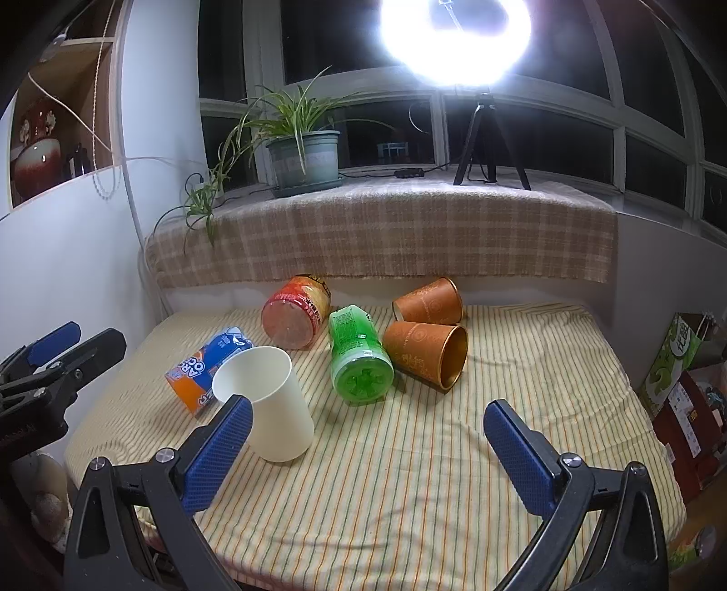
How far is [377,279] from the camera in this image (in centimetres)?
45.8

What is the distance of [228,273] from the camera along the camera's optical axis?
49.8 cm

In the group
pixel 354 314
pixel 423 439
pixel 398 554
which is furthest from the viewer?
pixel 354 314

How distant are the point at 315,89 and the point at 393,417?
1220 mm

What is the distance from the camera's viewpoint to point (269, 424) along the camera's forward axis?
21.2 cm

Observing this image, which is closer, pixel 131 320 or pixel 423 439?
pixel 423 439

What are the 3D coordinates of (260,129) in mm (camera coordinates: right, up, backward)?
(-199, 345, -417)

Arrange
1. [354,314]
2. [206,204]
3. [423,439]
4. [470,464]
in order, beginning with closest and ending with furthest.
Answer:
[470,464] → [423,439] → [354,314] → [206,204]

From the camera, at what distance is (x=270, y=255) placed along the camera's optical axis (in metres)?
0.463

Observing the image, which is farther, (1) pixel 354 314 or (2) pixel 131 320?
(2) pixel 131 320

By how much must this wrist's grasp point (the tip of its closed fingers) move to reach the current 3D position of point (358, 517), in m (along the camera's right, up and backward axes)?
(-0.007, -0.136, -0.064)

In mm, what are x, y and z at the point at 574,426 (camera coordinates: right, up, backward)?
(233, -125, -231)

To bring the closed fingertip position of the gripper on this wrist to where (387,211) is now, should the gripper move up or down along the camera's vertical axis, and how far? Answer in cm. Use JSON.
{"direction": "up", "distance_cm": 18.7}

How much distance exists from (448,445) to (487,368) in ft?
0.418

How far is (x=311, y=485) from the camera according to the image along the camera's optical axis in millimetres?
223

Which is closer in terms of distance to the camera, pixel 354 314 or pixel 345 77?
pixel 354 314

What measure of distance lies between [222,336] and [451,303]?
0.316 m

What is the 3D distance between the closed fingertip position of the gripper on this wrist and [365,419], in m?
0.177

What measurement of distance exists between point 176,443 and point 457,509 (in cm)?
32.4

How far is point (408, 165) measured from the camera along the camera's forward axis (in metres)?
1.039

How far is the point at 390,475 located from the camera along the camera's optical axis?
22.8 centimetres

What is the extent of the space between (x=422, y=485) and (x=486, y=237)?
1.128 feet

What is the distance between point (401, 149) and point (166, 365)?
1102 mm

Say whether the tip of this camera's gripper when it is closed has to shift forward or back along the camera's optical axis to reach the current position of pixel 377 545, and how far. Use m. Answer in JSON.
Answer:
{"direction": "forward", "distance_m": 0.040}

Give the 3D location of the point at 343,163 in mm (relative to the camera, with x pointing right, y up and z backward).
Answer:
(-96, 644, -1081)

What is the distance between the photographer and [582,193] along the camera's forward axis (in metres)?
0.391

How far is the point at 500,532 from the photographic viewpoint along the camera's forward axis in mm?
160
